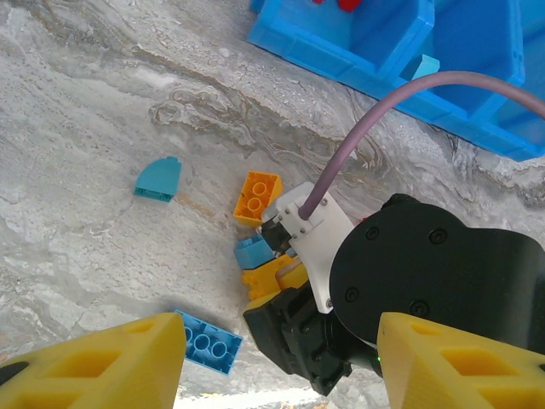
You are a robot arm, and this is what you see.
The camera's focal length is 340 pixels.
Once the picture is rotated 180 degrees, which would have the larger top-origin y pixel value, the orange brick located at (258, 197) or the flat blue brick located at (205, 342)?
the orange brick

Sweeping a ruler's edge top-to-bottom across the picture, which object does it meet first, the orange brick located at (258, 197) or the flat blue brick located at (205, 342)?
the orange brick

